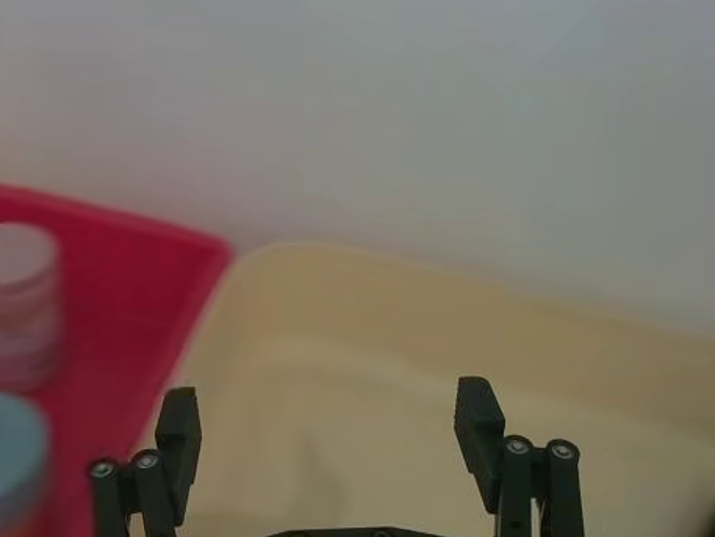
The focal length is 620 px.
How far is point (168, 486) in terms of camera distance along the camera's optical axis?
143mm

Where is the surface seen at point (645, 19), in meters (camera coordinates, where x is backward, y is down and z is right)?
(-0.312, -0.122, 0.140)

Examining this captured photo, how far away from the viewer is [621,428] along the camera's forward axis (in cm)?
39.8

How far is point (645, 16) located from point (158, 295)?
29.9 centimetres

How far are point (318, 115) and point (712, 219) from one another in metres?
0.238

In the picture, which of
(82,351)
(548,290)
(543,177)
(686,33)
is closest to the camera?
(686,33)

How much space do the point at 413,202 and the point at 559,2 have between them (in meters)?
0.141

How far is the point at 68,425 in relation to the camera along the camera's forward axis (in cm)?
30.7

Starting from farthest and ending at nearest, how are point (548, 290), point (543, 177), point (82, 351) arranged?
point (548, 290) > point (543, 177) > point (82, 351)

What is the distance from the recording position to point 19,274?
27.3 cm

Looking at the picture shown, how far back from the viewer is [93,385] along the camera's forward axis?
0.327 metres

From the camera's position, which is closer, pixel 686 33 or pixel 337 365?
pixel 686 33

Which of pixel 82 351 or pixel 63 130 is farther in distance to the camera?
pixel 63 130

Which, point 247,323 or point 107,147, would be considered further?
point 107,147

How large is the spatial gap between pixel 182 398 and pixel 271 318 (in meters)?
0.213

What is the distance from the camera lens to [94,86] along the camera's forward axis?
38.0 centimetres

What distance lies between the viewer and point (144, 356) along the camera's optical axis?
13.82 inches

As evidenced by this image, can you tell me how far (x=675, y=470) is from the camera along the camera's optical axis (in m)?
0.385

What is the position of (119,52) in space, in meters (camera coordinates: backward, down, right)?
(-0.365, -0.132, -0.146)

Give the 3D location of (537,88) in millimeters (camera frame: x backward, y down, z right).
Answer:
(-343, -98, 97)

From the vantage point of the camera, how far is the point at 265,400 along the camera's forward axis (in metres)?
0.353

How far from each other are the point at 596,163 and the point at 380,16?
0.488 feet

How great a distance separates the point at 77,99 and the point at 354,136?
0.599 feet
